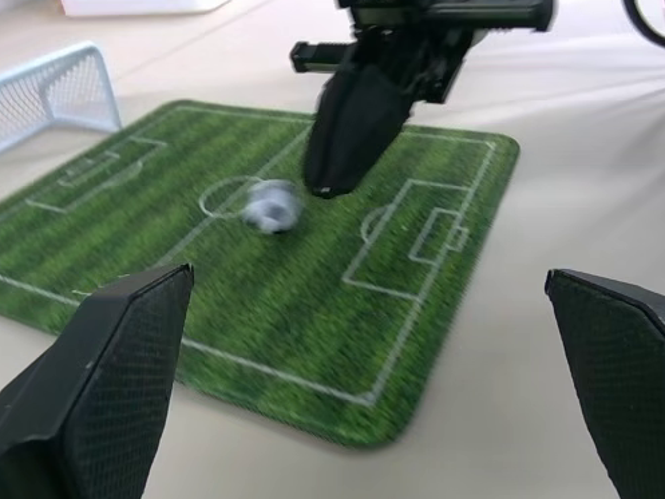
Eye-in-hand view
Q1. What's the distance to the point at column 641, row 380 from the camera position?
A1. 2.9 inches

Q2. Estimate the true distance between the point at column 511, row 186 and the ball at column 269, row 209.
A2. 4.5 inches

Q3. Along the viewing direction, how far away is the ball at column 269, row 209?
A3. 8.8 inches

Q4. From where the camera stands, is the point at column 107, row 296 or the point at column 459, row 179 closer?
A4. The point at column 107, row 296

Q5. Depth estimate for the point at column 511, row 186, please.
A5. 9.7 inches

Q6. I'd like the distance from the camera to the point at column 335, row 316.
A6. 7.2 inches

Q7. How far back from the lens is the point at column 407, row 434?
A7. 5.7 inches

